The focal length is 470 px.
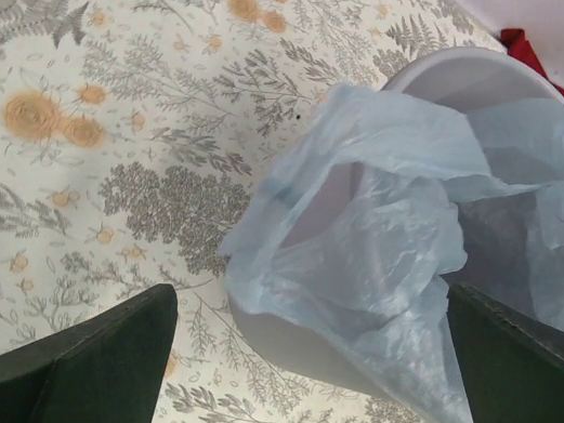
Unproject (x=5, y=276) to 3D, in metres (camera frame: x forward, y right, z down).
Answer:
(0.388, -0.220, 0.053)

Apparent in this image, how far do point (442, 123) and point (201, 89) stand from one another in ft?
1.069

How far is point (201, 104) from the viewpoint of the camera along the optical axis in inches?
19.63

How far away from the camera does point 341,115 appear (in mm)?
188

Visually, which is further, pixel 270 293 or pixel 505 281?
pixel 505 281

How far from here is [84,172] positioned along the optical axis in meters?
0.433

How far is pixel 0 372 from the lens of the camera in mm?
79

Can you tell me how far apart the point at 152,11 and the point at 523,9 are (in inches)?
23.17

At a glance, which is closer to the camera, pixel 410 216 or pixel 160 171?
pixel 410 216

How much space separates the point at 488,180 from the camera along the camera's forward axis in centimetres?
24.7

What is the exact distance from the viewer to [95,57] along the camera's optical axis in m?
0.463

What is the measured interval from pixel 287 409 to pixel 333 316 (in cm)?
27.9

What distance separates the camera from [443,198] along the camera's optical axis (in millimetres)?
244

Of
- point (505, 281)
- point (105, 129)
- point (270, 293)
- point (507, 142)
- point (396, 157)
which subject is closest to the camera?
point (396, 157)

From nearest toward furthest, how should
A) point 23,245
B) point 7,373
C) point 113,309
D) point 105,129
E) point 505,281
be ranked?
point 7,373 < point 113,309 < point 505,281 < point 23,245 < point 105,129

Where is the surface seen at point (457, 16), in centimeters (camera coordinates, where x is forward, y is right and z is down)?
(73.1, 28.1, -31.2)

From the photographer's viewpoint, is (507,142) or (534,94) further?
(534,94)

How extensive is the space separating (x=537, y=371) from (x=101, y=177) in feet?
1.366

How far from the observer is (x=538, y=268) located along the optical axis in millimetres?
281

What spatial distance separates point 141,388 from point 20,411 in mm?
49

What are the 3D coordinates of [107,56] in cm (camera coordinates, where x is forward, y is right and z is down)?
(46.8, -16.7, -14.9)

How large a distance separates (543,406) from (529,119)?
23.5cm

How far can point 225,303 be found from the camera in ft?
1.497
